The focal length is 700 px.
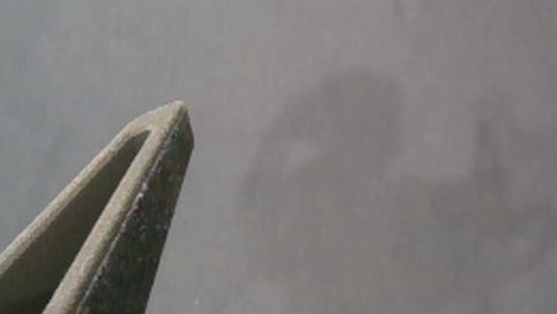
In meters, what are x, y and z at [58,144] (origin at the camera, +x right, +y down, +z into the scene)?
(-0.112, -0.007, 0.385)

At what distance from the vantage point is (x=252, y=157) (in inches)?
14.35

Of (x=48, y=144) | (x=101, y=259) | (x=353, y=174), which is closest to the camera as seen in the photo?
(x=101, y=259)

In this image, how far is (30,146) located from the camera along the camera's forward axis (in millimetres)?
387

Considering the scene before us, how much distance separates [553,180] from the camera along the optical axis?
33.3cm

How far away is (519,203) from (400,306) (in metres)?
0.078

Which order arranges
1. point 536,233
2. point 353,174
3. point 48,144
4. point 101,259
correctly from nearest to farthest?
point 101,259 < point 536,233 < point 353,174 < point 48,144

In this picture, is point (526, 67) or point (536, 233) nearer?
point (536, 233)

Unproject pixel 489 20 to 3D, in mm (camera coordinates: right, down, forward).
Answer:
(117, -75, 368)

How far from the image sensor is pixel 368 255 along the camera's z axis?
33.7 cm

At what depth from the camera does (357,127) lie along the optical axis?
36.0cm

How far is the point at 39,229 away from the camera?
0.314 ft

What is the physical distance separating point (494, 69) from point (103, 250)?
1.002 feet

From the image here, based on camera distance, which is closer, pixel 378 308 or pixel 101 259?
pixel 101 259

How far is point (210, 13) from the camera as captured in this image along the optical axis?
1.304 feet

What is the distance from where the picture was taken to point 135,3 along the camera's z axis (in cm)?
40.7

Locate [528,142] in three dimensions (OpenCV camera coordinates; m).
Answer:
(0.129, -0.008, 0.342)

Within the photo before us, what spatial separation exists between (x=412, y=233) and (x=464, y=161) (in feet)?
0.152

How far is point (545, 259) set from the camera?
0.321 meters

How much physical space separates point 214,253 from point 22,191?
0.106 meters

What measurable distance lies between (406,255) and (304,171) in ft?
0.221

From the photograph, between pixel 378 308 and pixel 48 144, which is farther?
pixel 48 144

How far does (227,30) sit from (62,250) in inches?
12.10
